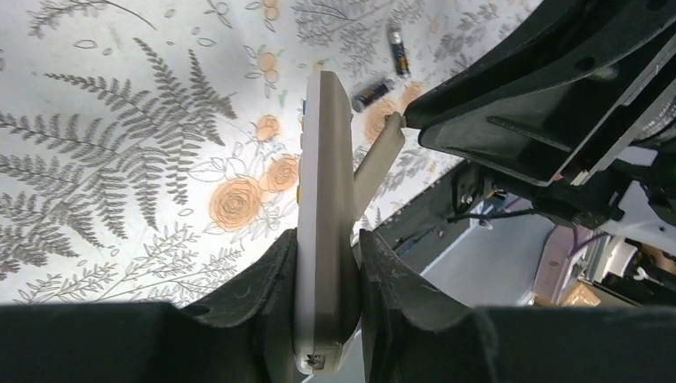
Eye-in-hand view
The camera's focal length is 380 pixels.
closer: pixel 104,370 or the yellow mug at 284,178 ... Can't see any yellow mug
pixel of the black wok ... Not in the image
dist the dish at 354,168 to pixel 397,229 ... No dish visible
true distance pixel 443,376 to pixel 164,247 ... 9.2 inches
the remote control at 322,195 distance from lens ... 5.3 inches
